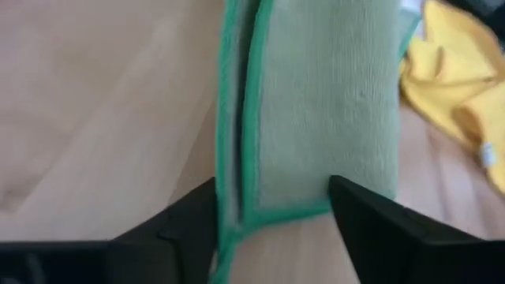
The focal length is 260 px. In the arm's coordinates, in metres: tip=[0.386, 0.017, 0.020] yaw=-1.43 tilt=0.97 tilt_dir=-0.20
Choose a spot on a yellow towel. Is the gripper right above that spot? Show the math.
Yellow towel: at (453, 64)
Spot straight below the gripper: (278, 188)
Offset right in the image ≈ 0.214 m
Offset up in the image ≈ 0.167 m
Image right, in the arm's axes = (cos(yaw), sin(yaw)) = (cos(-1.43), sin(-1.43)) = (0.140, -0.990)
Image up, in the arm's axes = (-sin(yaw), cos(yaw)) = (0.990, 0.140)
Move = offset right · image right + offset up · image up = 0.214 · (0.140, -0.990) + 0.167 · (0.990, 0.140) = (0.195, -0.188) m
Goal = tip + move = (0.386, 0.017) + (0.195, -0.188) = (0.581, -0.171) m
Distance to move = √(0.195² + (-0.188)²) = 0.271 m
Lined up (within 0.02 m)? 0.271 ≥ 0.02, so no
